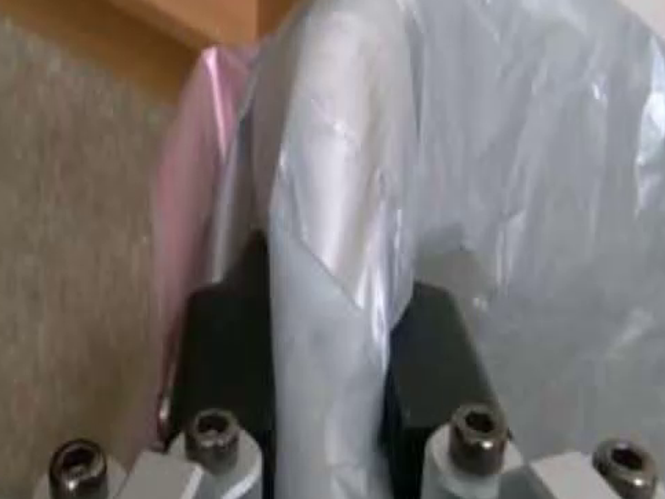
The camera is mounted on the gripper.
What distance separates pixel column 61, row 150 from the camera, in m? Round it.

I'd say 0.44 m.

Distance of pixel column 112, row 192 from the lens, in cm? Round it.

Its depth is about 45 cm.

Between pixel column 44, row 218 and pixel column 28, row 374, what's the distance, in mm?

Around 80 mm.

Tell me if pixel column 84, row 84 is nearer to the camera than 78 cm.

yes

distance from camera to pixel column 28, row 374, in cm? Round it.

Its depth is about 38 cm.

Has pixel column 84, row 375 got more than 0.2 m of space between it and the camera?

yes

